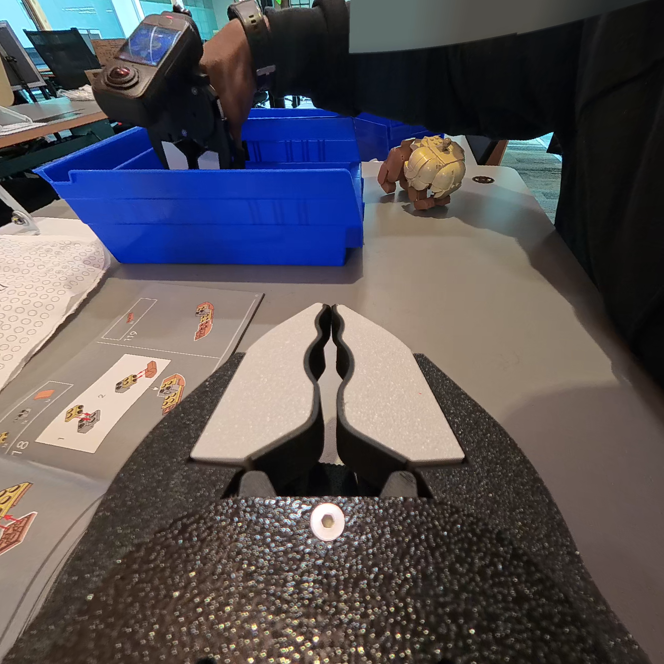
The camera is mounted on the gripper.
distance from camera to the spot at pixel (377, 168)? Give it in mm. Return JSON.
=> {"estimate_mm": 538}
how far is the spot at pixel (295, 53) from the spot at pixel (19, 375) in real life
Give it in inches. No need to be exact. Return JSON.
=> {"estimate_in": 16}
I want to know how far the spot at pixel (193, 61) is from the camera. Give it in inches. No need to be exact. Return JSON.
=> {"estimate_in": 10}
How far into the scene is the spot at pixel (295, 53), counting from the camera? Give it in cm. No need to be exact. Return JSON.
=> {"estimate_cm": 30}
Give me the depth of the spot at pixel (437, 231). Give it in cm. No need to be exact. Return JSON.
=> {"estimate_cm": 36}
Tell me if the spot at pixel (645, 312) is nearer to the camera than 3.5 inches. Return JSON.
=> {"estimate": false}
